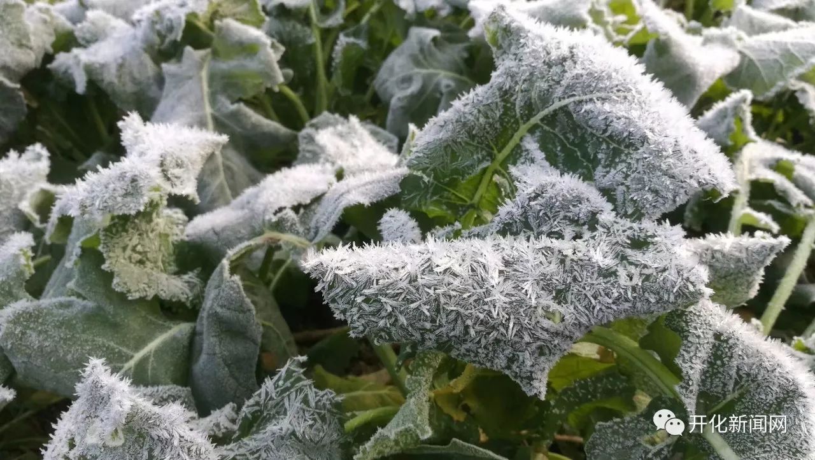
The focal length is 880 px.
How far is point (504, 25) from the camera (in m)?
0.33
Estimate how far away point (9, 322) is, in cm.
36.5
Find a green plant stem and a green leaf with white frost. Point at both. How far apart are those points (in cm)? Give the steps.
Green plant stem: pixel (636, 358), depth ≈ 33.0 cm
Green leaf with white frost: pixel (563, 125), depth ≈ 32.5 cm
Offset in the image plane ≈ 9.1 cm
Depth offset = 33.0 - 32.5 = 0.5 cm
Distance = √(offset in the image plane² + depth offset²) = √(9.1² + 0.5²) = 9.1 cm
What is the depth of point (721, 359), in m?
0.32
